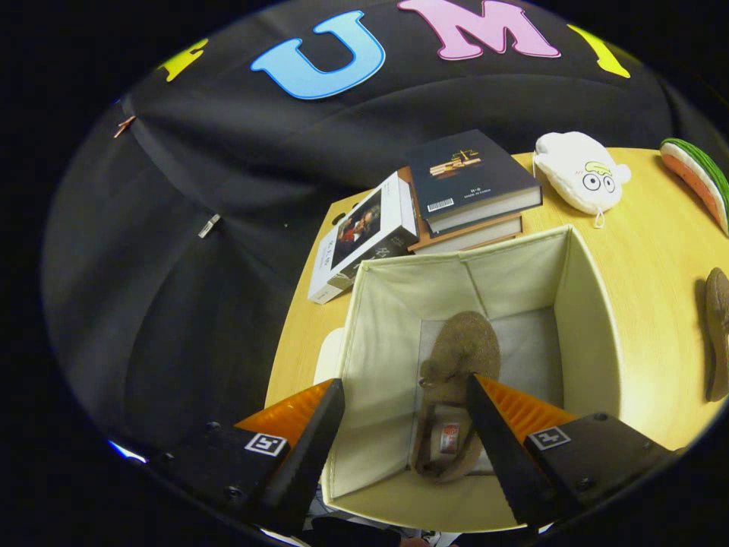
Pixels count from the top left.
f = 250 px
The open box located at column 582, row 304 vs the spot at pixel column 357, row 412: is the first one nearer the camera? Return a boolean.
true
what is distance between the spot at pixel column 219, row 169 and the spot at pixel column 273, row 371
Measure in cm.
74.0cm
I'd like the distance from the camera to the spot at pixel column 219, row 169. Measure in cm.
67.4cm
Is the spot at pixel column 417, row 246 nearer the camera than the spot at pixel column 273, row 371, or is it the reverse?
the spot at pixel column 417, row 246
